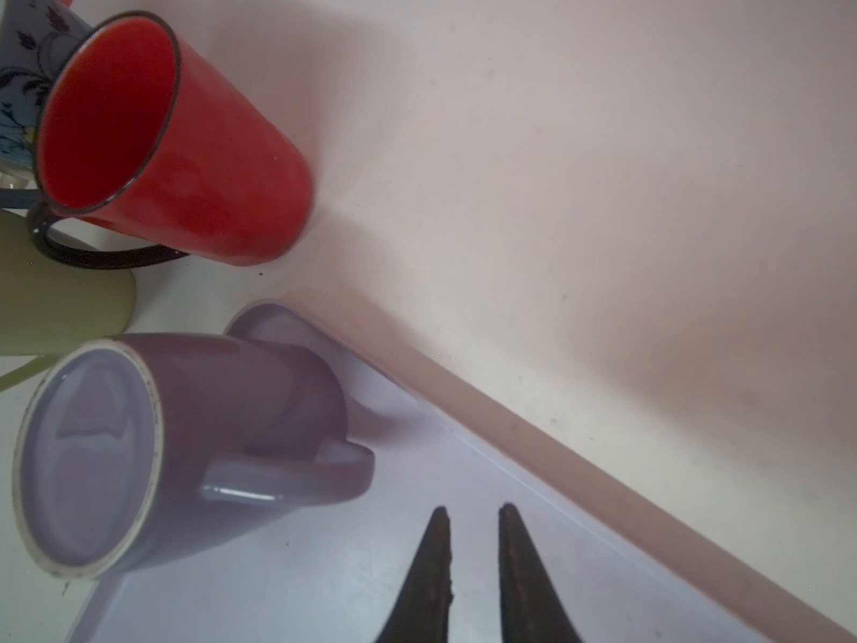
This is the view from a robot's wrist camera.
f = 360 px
Quick question: up or down in the image to get the gripper closer to the red mug near (162, 159)?

up

Would the gripper's fingertips be short of the red mug near (162, 159) after a 4 centimetres push forward?

Yes

Which side of the gripper jaws is the red mug near (162, 159) on in the image, right or left?

left

To narrow the gripper's gap from the handle near (240, 478), is a move to the left or to the right needed?

left

Is the handle near (240, 478) located up or down from the red mug near (162, 159), as seen in the picture?

down

Does a forward move of 4 centimetres take the gripper's fingertips past the handle near (240, 478)?

Yes

